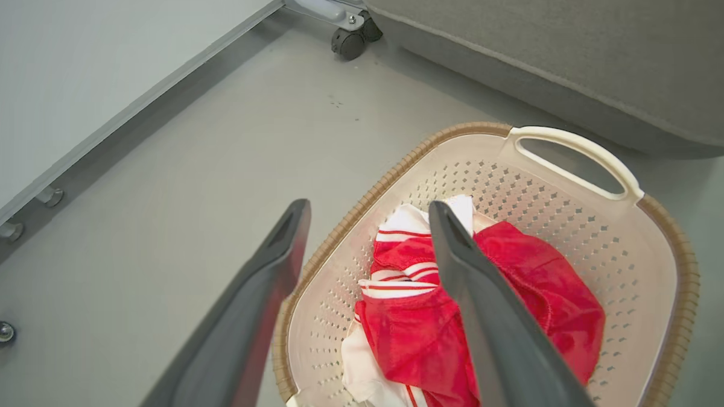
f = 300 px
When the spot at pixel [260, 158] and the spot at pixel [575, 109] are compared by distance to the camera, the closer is the spot at pixel [575, 109].
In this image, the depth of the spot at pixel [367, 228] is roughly 30 cm.
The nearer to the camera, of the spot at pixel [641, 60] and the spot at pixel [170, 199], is the spot at pixel [641, 60].
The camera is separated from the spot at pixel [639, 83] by 29 cm.
